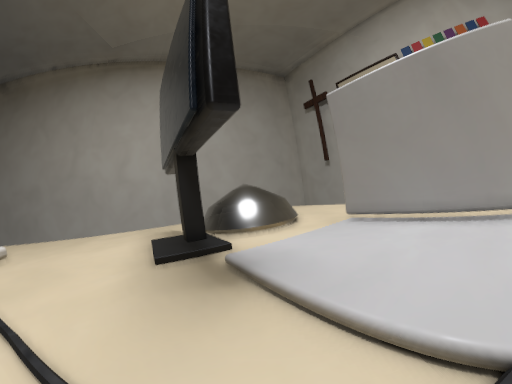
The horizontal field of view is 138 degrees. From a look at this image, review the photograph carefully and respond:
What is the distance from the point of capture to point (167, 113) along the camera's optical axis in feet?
1.619

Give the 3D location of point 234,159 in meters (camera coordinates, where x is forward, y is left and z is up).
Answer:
(2.828, 0.289, 0.437)

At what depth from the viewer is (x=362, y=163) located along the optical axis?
16.29 inches

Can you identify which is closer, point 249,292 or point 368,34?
point 249,292

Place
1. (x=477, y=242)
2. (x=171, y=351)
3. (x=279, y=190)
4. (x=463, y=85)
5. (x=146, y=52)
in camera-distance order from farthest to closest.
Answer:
(x=279, y=190)
(x=146, y=52)
(x=463, y=85)
(x=477, y=242)
(x=171, y=351)

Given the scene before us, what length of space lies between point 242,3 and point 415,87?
2274 mm

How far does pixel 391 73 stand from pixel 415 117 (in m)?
0.101

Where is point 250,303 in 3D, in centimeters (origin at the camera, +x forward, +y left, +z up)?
(19.2, 0.5, -11.1)

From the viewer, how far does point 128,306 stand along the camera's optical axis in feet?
0.610

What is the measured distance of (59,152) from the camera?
1.708m

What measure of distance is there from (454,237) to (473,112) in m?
0.206

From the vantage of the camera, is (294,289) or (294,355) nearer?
(294,355)

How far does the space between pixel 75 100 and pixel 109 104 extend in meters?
0.502

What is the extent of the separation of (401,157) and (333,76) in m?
2.766

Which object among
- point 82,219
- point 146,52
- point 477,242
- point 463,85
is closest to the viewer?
point 477,242

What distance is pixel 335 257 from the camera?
238mm

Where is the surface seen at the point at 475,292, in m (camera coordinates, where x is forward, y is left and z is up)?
(0.079, -0.154, -0.071)

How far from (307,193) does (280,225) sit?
2.762m

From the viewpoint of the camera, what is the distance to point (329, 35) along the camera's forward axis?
7.297 feet

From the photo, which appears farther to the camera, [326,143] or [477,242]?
[326,143]

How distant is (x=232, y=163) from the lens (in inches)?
110.61

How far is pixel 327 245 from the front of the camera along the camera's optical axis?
0.295m

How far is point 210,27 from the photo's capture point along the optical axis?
24.9cm
